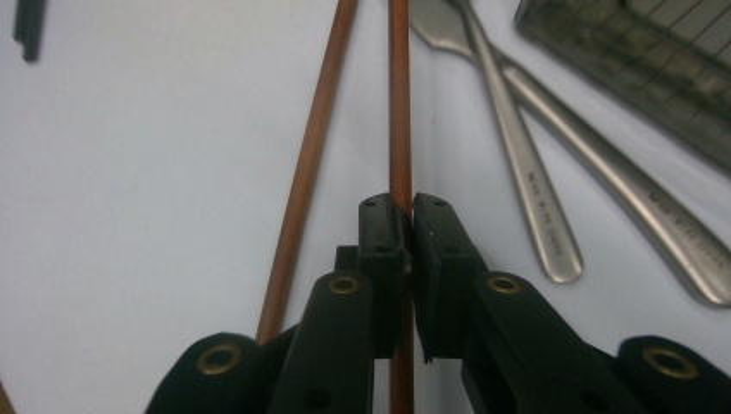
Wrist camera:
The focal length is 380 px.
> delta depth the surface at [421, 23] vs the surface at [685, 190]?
3.3 cm
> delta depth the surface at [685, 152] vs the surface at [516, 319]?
7.7 cm
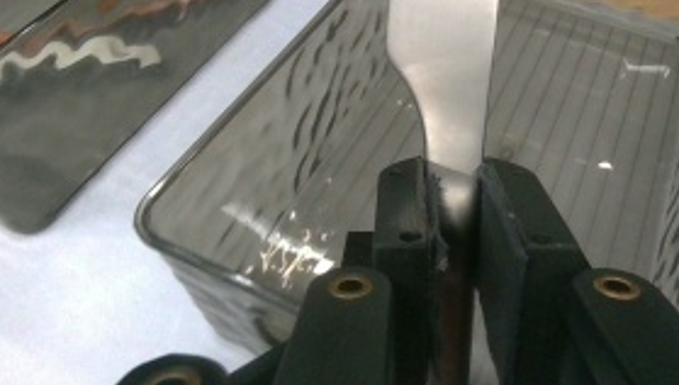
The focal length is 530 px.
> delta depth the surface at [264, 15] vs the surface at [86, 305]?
9.3 cm
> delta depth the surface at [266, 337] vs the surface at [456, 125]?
7.1 cm
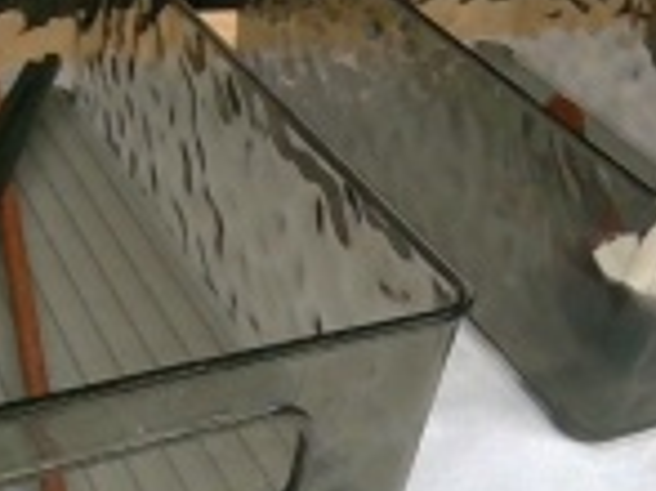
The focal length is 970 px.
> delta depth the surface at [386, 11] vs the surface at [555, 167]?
6.3 cm
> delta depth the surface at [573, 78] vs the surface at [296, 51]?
8.4 cm
